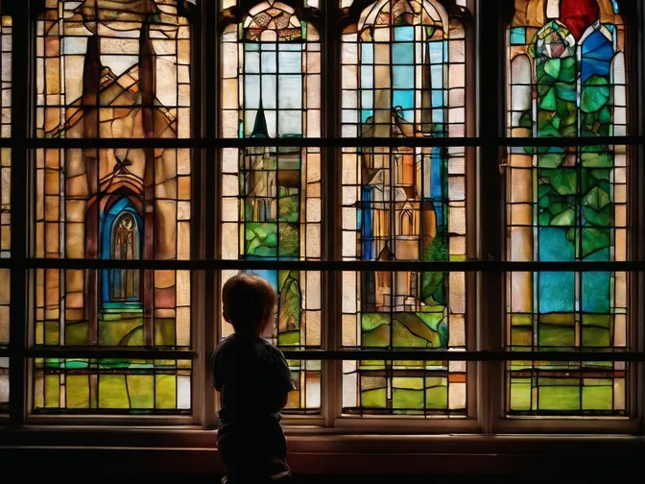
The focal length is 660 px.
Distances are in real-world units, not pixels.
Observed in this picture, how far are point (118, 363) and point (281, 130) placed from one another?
1.17 metres

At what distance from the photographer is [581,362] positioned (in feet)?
8.75

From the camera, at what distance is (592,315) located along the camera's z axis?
266cm

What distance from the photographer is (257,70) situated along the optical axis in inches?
107

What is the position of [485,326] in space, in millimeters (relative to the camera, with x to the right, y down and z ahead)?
(649, 339, 2642)

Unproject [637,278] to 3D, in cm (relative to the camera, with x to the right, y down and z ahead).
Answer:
(127, 14, 265)

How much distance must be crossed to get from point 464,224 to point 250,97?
1.01 metres

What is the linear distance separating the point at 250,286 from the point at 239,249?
1.77ft

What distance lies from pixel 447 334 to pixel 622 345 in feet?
2.30

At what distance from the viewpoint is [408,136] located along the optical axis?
106 inches

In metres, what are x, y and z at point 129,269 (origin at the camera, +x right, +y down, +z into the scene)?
(-0.79, 0.11, 2.70)

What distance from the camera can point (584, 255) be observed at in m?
2.66

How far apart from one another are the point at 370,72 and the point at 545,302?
117 cm

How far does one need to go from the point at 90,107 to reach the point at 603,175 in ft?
6.91

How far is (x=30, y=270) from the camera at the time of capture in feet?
8.92

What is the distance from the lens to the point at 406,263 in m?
2.64

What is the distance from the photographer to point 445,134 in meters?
2.70

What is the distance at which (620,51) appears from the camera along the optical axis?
8.83 ft
